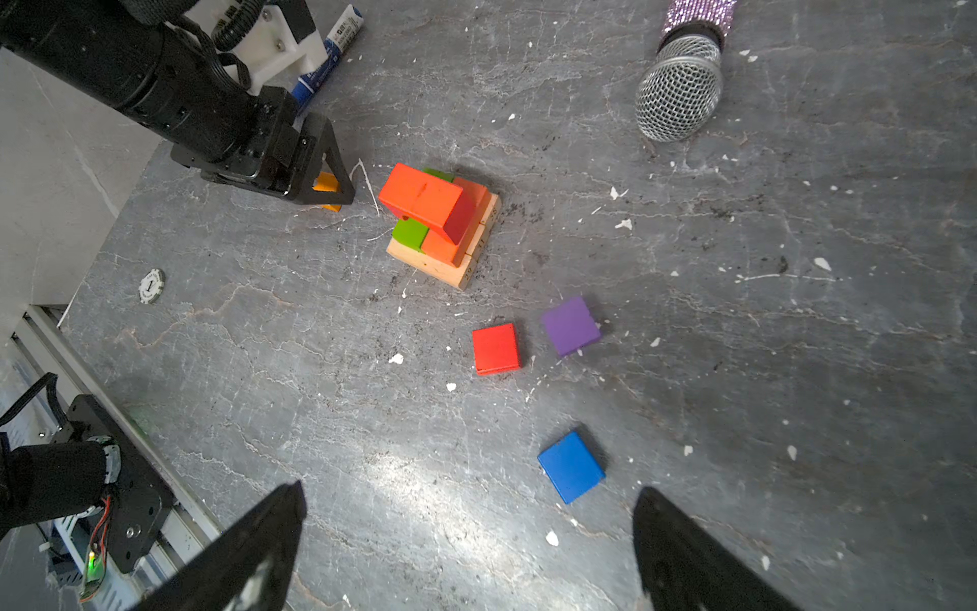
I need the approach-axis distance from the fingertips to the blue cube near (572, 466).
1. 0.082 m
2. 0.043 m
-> 1.
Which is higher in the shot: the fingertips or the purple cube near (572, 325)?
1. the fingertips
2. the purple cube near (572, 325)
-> 2.
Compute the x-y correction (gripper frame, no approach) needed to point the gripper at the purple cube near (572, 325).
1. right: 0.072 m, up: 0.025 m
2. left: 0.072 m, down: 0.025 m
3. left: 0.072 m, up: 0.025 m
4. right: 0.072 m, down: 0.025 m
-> 4.
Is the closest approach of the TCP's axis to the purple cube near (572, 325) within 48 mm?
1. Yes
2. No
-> 2.
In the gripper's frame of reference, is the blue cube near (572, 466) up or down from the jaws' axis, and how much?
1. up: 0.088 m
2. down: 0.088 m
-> 2.
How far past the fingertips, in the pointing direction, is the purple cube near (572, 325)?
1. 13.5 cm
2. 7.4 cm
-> 1.
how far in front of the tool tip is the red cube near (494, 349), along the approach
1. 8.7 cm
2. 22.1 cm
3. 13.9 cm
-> 3.
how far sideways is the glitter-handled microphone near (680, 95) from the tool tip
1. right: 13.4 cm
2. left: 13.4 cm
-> 1.
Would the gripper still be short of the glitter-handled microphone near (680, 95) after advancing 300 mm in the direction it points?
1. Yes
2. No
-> 2.
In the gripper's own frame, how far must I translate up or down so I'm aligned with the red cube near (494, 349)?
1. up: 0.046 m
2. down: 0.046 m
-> 2.
